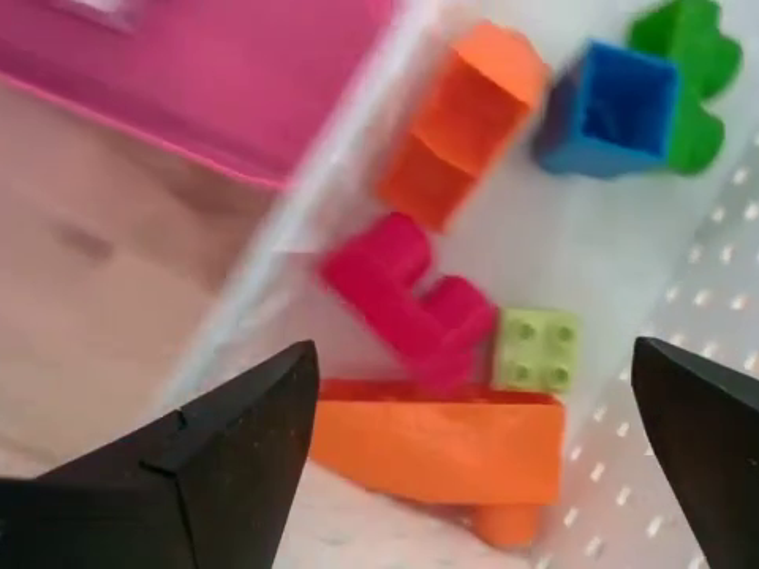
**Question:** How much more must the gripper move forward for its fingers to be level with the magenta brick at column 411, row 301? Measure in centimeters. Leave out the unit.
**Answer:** 7.5

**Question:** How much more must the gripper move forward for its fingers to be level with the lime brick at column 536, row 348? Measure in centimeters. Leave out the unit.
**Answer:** 8.9

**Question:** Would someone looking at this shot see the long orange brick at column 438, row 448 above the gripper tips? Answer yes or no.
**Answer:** No

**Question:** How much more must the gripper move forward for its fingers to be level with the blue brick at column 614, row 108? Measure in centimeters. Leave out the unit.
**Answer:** 10.3

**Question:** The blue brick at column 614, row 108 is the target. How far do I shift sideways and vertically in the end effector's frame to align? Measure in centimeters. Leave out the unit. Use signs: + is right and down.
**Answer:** (5.4, -5.0)

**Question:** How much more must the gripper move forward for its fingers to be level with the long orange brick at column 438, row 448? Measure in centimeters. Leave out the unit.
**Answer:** 6.2

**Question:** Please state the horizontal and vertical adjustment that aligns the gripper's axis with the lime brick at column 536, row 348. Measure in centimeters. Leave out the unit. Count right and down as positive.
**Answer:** (2.9, 4.1)

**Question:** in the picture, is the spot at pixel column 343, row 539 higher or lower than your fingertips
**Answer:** Lower

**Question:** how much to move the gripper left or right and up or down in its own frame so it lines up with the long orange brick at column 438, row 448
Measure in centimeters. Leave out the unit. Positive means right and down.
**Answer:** (-1.1, 6.9)

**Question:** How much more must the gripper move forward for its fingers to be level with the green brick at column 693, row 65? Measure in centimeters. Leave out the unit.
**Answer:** 10.8

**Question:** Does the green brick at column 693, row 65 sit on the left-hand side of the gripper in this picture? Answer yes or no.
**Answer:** No

